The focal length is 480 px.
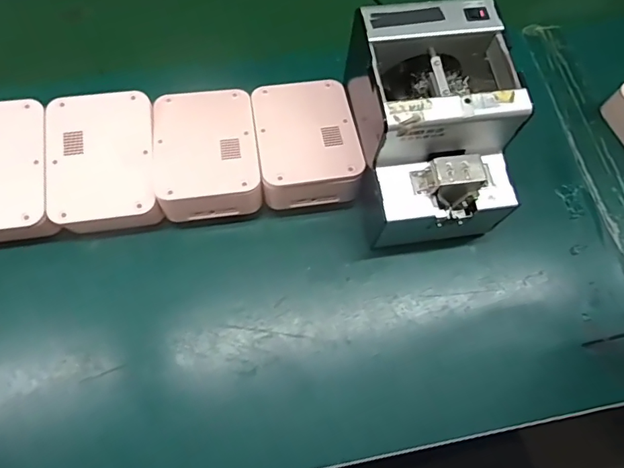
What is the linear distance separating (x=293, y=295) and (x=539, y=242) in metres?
0.261

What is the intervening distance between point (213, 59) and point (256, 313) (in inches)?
21.27

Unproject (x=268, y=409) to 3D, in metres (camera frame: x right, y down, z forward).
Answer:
(-0.039, 0.159, 0.446)

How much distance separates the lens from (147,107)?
469mm

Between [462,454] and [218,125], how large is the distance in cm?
41.3

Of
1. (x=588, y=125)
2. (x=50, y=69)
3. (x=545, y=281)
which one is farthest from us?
(x=50, y=69)

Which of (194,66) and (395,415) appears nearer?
(395,415)

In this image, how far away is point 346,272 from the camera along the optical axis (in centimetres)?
48.5

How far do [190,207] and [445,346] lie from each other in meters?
0.275

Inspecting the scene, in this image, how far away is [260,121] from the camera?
18.75 inches

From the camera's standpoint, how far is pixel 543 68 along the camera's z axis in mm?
579

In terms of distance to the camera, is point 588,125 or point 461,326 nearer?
point 461,326

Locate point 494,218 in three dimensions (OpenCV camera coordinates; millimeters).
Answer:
(181, -16, 476)

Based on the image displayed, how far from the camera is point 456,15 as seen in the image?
0.409 metres

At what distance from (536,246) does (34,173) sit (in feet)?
1.630

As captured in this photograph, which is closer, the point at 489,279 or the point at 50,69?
the point at 489,279

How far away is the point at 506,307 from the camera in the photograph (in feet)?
1.580

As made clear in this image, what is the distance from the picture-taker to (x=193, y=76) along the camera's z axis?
0.838m

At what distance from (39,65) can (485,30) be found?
675 millimetres

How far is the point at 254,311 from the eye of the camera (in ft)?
1.538

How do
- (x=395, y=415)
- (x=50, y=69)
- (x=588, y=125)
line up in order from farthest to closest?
(x=50, y=69) > (x=588, y=125) > (x=395, y=415)

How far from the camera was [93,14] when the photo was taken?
29.98 inches

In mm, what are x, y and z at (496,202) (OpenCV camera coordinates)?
(164, -28, 427)
